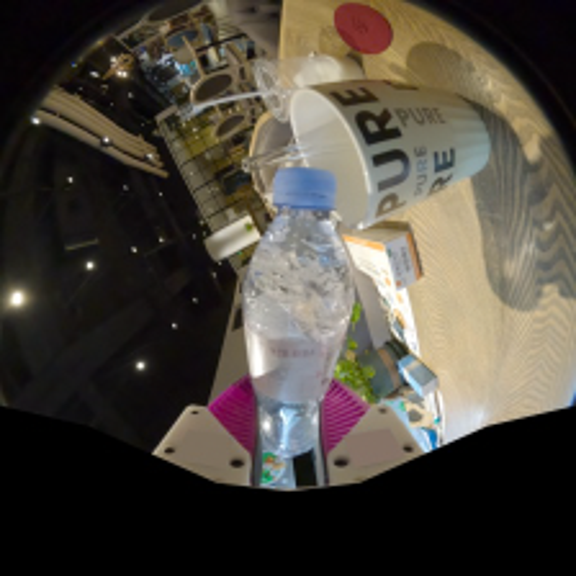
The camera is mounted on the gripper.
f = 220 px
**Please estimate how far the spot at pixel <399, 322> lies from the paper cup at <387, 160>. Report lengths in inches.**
Roughly 18.0 in.

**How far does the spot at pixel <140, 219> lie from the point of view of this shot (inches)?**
Roughly 138.9 in.

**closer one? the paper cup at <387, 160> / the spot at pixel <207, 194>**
The paper cup at <387, 160>.

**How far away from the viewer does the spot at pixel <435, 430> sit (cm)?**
Roughly 39.9 cm.

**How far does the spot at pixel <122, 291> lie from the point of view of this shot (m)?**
Roughly 2.593 m.

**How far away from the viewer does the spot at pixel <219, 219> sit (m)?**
Roughly 5.823 m.

